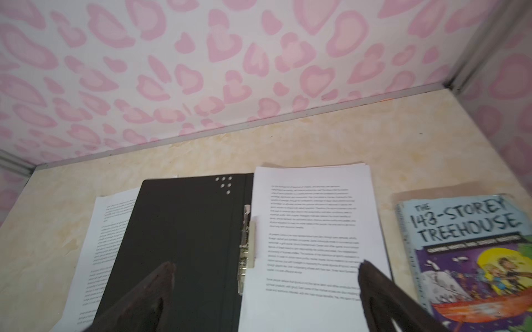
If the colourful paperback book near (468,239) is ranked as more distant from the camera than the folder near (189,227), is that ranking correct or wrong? wrong
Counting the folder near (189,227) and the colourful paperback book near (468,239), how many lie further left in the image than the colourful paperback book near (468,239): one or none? one
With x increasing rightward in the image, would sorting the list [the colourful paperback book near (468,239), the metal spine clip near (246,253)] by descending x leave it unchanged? yes
